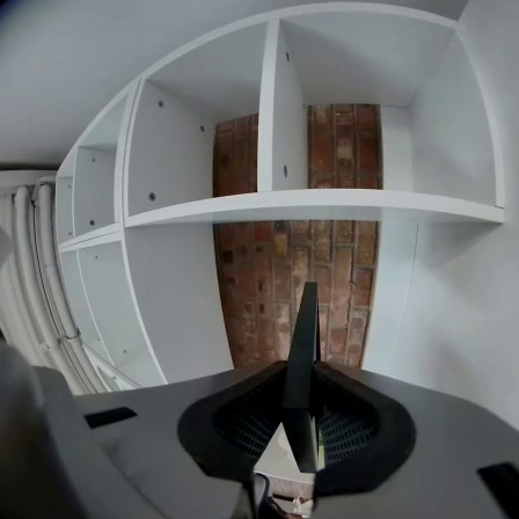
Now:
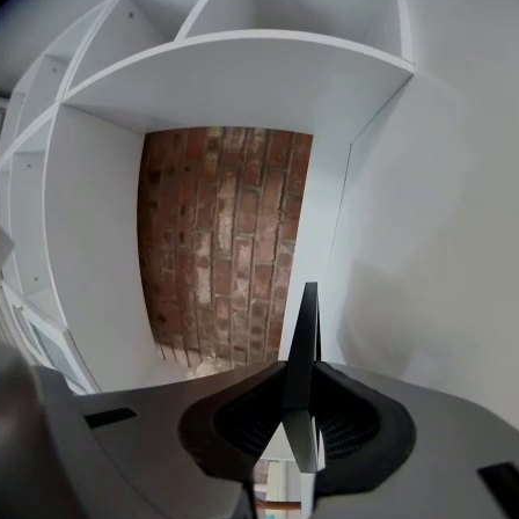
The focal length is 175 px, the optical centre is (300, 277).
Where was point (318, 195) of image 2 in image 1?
[390, 277]
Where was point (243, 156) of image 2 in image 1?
[311, 235]
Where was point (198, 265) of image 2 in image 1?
[279, 331]
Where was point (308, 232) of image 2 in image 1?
[382, 308]
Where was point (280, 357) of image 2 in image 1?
hidden
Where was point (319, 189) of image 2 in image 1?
[390, 271]
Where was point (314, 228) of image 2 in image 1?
[387, 305]
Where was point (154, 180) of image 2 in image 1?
[227, 259]
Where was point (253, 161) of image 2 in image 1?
[321, 239]
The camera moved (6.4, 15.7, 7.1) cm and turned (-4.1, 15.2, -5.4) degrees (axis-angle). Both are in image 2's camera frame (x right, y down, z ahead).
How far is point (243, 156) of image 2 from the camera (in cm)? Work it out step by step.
Match in image 1: (311, 235)
Lens distortion: too large to triangulate
Depth ≈ 38.5 cm
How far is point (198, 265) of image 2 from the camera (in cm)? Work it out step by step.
Match in image 1: (279, 331)
Lens distortion: too large to triangulate
Depth ≈ 46.9 cm
